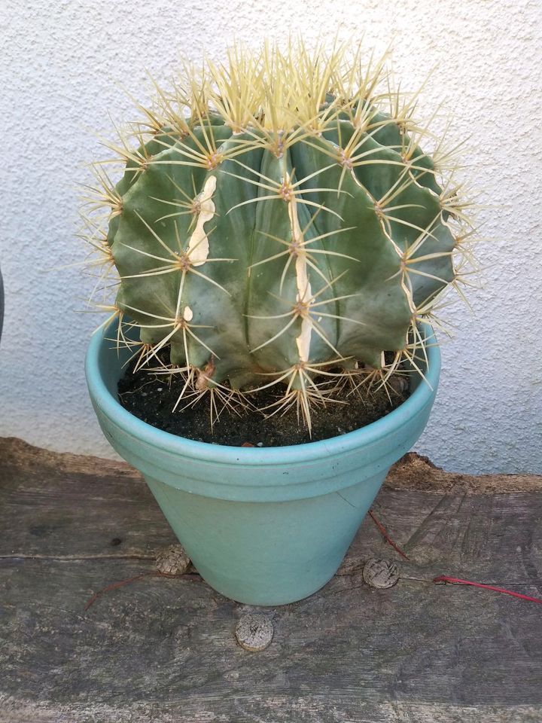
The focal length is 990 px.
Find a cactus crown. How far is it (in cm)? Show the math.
Pixel: (278, 227)
Edge pixels: (100, 306), (449, 155)
Span in the image = √((449 − 100)² + (306 − 155)²) = 380 px
Physical span ≈ 20.7 cm
Distance = focal length × physical span ÷ span in the image = 990 × 20.7 ÷ 380 = 53.9 cm
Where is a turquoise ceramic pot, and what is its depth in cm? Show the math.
Pixel: (260, 489)
Edge pixels: (110, 441), (369, 504)
Span in the image = √((369 − 110)² + (504 − 441)²) = 267 px
Physical span ≈ 15.8 cm
Distance = focal length × physical span ÷ span in the image = 990 × 15.8 ÷ 267 = 58.6 cm
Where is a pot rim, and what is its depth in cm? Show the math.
Pixel: (260, 453)
Edge pixels: (103, 413), (431, 401)
Span in the image = √((431 − 103)² + (413 − 401)²) = 328 px
Physical span ≈ 18.6 cm
Distance = focal length × physical span ÷ span in the image = 990 × 18.6 ÷ 328 = 56.1 cm
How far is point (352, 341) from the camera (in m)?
0.549
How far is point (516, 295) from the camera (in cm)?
81.1
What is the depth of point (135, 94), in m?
0.746
